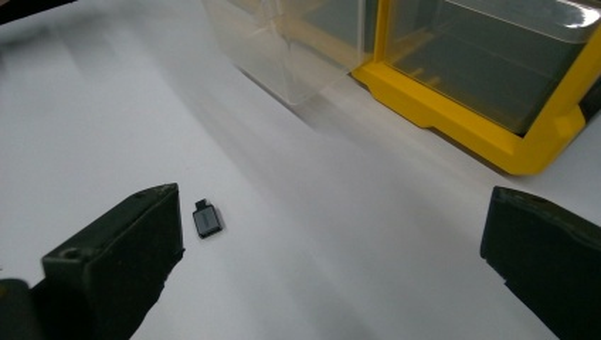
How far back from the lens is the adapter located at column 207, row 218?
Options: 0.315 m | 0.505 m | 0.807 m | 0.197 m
0.197 m
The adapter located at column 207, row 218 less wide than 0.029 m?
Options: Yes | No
Yes
